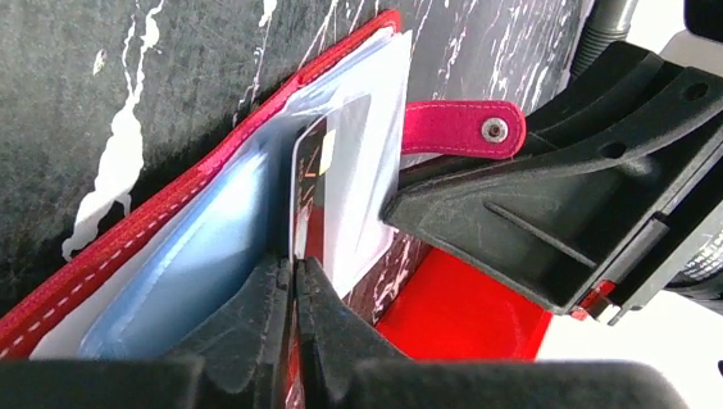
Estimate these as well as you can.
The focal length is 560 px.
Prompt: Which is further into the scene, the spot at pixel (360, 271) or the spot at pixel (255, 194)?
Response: spot at pixel (360, 271)

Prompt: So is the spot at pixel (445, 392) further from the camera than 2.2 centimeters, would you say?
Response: yep

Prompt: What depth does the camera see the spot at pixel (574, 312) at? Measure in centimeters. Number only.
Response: 22.8

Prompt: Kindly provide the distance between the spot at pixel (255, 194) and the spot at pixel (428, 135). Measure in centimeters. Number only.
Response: 10.0

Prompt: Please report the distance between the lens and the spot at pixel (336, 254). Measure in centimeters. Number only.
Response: 18.8

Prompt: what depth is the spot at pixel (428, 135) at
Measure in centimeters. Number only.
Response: 21.3

